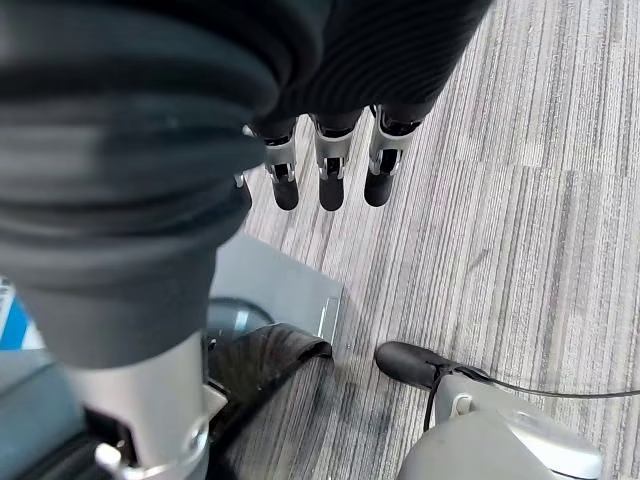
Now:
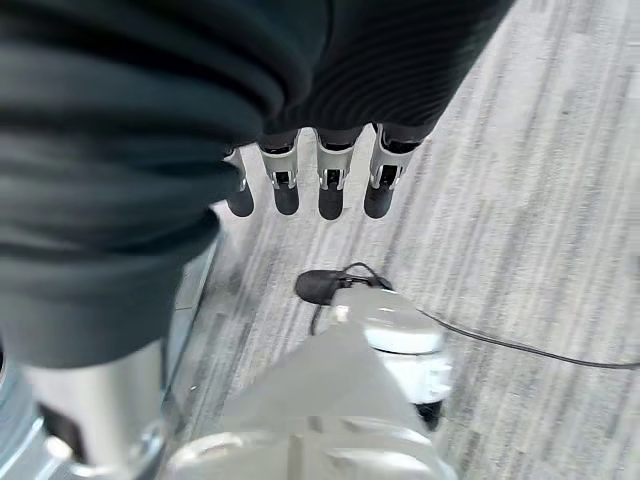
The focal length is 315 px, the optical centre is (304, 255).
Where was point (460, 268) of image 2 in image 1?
[630, 339]
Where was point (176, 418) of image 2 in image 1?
out of view
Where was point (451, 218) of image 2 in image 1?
[612, 284]
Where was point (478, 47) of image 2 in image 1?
on the gripper
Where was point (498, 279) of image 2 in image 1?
out of view
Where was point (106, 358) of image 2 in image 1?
on the gripper
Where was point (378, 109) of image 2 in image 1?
on the gripper
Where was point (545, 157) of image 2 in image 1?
out of view
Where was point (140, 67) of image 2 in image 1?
on the gripper
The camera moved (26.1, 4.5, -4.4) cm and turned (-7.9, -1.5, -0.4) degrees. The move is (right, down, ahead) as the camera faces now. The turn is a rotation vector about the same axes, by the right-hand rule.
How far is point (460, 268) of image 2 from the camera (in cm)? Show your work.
Same point in image 1: (630, 339)
Lens distortion: small
Without the rotation = (630, 339) rotated by (7.9, 1.5, 0.4) degrees = (638, 298)
Disparity in x = 638 − 460 = 178 px
Pixels from centre = 638 − 304 = 334 px
Depth = (focal length × move right − pixels from centre × move ahead) / disparity = (315 × 26.1 − 334 × (-4.4)) / 178 = (8221.5 − (-1469.6)) / 178 = 9691.1 / 178 = 54.4 cm
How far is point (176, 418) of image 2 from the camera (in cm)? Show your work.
Same point in image 1: out of view, so can't triangulate
Depth by eye ≈ 66.2 cm
